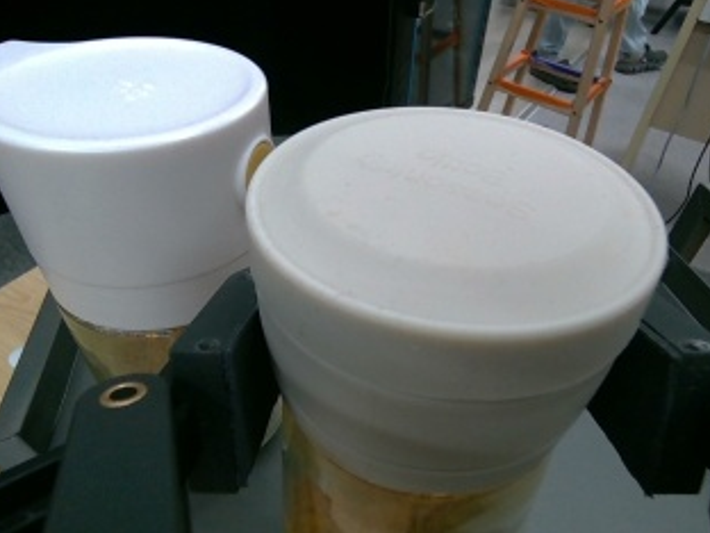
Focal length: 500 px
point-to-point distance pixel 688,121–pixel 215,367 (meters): 1.57
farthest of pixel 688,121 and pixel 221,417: pixel 688,121
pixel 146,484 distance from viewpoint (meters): 0.05
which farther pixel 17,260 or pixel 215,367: pixel 17,260
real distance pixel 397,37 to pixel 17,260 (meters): 1.18
